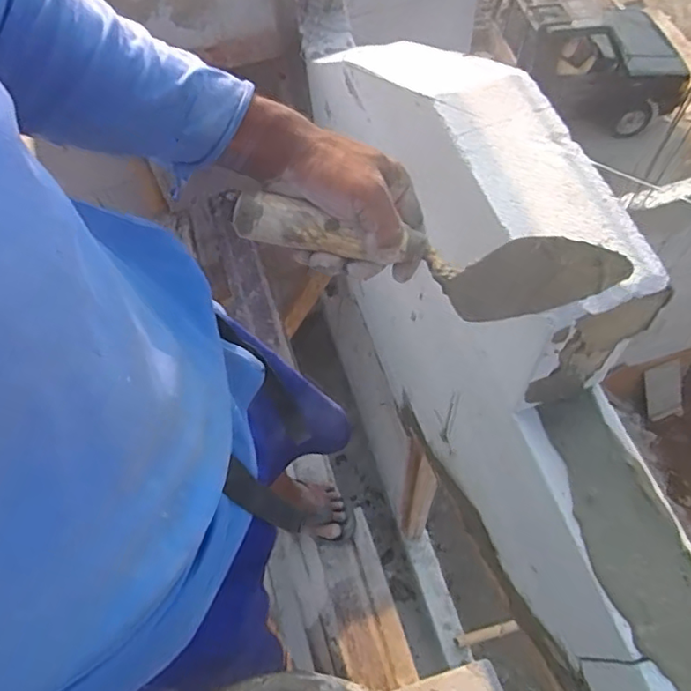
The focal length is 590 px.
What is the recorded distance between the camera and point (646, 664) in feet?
1.686

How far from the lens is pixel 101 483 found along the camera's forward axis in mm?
234

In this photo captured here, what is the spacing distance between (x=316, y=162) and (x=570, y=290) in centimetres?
20.6

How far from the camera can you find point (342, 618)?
3.589 ft

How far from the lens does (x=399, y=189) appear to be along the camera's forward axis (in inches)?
15.58

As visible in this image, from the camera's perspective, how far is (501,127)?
1.740ft

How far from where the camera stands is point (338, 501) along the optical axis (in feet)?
3.860

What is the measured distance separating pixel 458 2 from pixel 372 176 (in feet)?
5.096

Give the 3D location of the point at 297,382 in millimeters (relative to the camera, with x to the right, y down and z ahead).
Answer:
(-57, 44, 697)

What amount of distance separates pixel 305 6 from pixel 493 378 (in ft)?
2.964

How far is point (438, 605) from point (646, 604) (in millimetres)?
1854

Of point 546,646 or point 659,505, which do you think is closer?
point 659,505

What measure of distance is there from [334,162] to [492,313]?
15.8cm

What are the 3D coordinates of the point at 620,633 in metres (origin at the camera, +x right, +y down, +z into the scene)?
(0.245, 0.257, 0.529)

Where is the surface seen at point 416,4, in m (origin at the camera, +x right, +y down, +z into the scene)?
(0.198, -0.949, 1.649)

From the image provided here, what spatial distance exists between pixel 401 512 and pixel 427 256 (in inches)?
81.89

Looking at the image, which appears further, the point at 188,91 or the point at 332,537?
the point at 332,537

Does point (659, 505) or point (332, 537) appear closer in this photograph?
point (659, 505)

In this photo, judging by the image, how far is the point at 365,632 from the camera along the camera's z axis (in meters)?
1.076

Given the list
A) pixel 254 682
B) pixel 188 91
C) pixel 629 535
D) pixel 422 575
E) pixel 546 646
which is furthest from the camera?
pixel 422 575

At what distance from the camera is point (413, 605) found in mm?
2304

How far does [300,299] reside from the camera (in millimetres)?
1607

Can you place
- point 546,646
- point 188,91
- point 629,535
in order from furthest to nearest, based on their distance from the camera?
point 546,646, point 629,535, point 188,91
